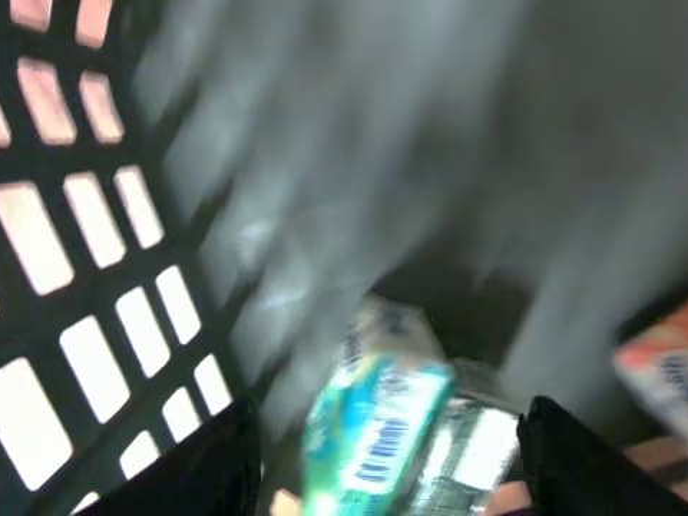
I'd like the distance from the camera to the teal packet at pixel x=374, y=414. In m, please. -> 0.140
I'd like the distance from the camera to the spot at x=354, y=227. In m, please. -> 0.184
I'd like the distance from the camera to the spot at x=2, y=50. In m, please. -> 0.123
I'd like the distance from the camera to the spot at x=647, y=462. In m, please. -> 0.177
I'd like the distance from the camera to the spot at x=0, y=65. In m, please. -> 0.122
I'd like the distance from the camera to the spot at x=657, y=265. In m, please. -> 0.184
